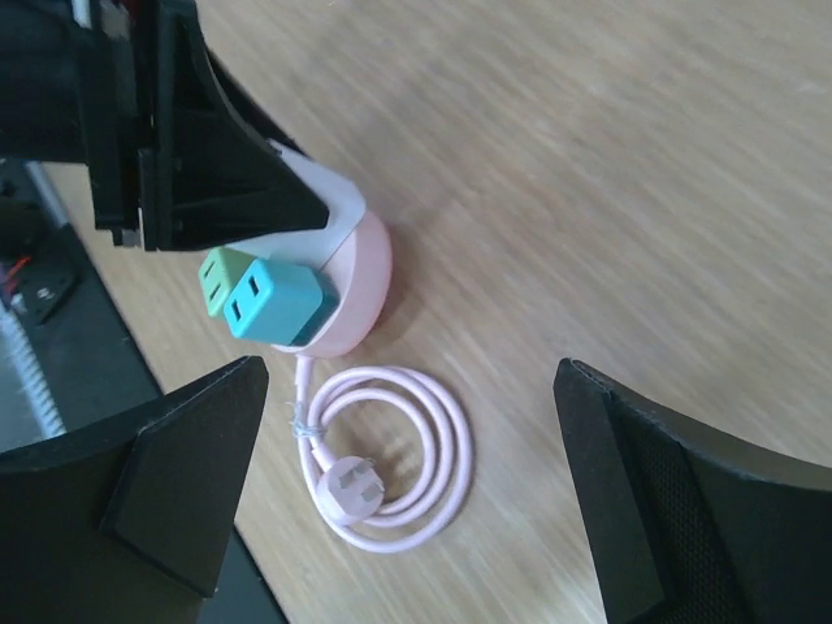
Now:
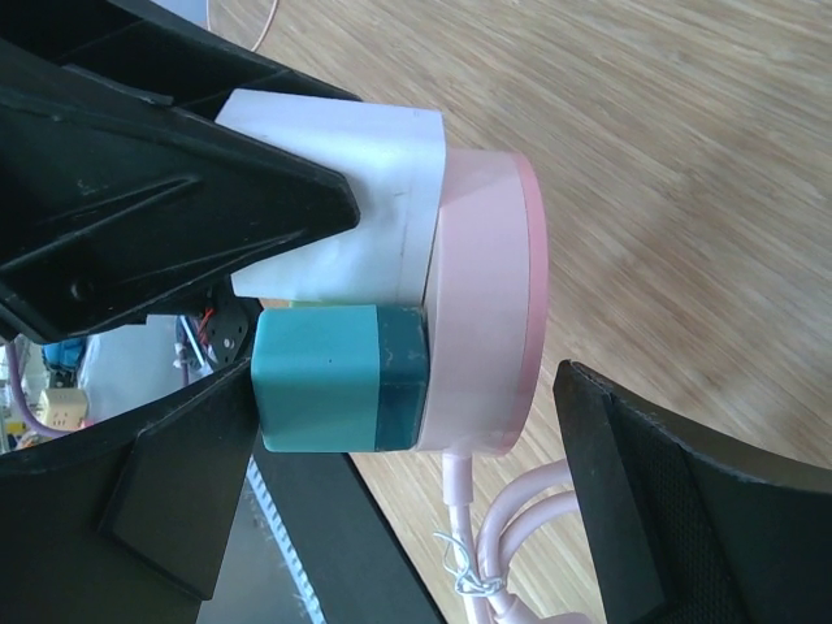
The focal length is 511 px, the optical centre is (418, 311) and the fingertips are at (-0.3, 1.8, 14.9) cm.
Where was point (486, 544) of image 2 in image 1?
[312, 408]
